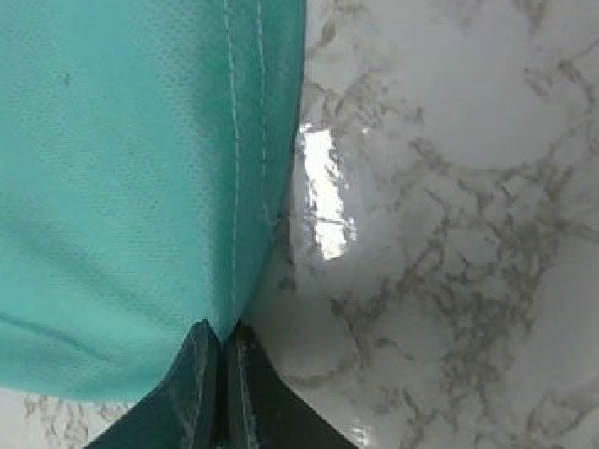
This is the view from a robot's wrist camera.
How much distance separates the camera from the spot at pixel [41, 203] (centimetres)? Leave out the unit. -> 16.2
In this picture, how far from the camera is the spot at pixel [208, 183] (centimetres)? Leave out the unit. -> 14.3
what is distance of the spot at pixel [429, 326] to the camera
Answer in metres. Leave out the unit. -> 0.134
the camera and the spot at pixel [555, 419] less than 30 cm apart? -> Yes
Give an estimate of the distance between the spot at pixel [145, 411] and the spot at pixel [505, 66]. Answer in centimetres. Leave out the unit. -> 8.4
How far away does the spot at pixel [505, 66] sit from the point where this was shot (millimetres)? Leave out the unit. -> 120
